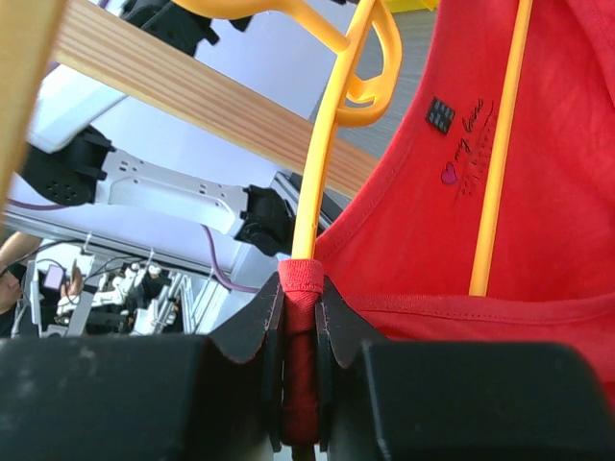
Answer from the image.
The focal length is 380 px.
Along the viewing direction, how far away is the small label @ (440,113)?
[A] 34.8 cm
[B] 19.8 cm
[B]
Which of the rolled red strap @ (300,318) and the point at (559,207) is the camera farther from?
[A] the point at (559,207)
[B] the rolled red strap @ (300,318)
[A]
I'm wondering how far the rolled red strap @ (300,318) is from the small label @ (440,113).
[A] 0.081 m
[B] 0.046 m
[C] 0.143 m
[C]
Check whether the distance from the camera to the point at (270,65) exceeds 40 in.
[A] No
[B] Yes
[A]
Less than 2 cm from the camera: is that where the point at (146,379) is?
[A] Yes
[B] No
[B]
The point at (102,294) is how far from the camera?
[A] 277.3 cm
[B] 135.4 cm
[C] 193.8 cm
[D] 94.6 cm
[B]
